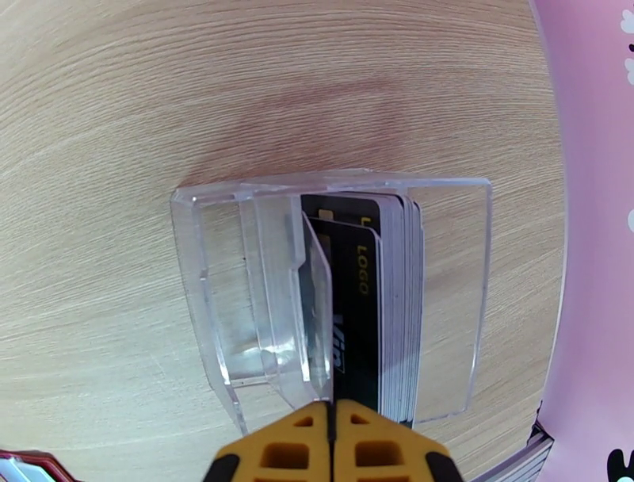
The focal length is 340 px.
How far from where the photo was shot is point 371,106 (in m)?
0.15

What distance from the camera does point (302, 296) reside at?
0.13m

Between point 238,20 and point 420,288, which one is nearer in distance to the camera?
point 420,288

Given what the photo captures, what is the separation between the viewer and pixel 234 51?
0.13m

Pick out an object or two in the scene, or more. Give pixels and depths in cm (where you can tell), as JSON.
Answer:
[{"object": "credit cards", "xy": [372, 300], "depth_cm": 9.8}, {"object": "clear plastic box", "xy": [238, 317]}]

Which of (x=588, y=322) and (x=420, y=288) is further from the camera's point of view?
(x=588, y=322)

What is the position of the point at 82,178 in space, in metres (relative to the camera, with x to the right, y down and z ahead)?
(-0.118, -0.034, 0.122)

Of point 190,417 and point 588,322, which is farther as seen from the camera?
point 588,322

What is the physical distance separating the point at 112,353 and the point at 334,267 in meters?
0.13

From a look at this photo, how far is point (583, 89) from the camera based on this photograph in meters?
0.21

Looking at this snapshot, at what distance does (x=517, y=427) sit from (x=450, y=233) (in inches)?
9.49

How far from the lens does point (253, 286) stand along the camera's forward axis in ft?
0.51

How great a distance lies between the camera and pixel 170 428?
0.537 feet

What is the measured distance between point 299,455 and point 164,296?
11.0cm

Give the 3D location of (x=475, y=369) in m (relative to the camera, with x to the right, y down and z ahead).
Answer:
(0.103, 0.085, 0.208)

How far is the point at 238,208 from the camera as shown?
0.481 ft

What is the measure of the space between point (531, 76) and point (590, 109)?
10.9cm

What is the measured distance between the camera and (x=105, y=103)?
0.384 ft
